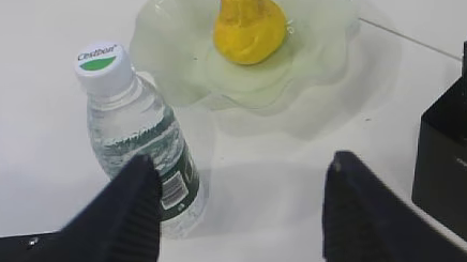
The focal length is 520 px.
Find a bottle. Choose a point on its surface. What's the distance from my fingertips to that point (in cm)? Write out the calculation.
Where the fingertips would meet: pixel (238, 167), depth ≈ 12.1 cm
Bottle: pixel (137, 132), depth ≈ 33.7 cm
Forward = object depth - fingertip depth = 33.7 - 12.1 = 21.6 cm
Right of the fingertips ≈ -6.6 cm
Down from the fingertips ≈ 2.2 cm
Distance = √(forward² + right² + down²) = √(21.6² + (-6.6)² + 2.2²) = 22.7 cm
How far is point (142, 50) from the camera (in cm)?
50.9
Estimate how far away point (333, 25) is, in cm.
51.3
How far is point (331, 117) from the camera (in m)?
0.47
